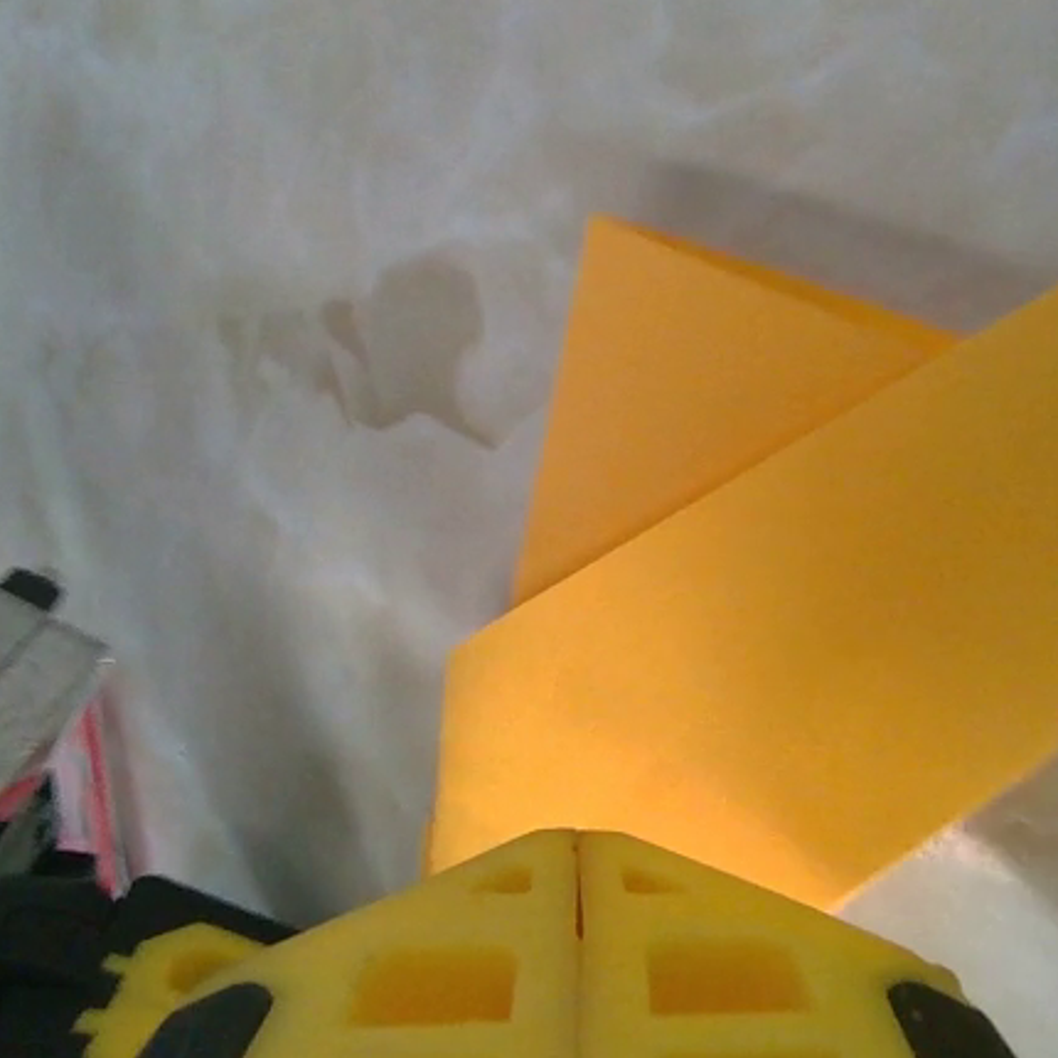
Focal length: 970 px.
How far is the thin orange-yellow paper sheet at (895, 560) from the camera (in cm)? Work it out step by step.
Actual span ≈ 5.1 cm
Edge pixels: (886, 864), (903, 321)
Apparent span = √((903 - 886)² + (864 - 321)²) = 543 px
Distance = focal length · actual span / apparent span = 970 · 5.1 / 543 = 9.1 cm
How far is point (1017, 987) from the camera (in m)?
0.10
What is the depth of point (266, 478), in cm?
18.3
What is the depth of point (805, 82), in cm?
9.9
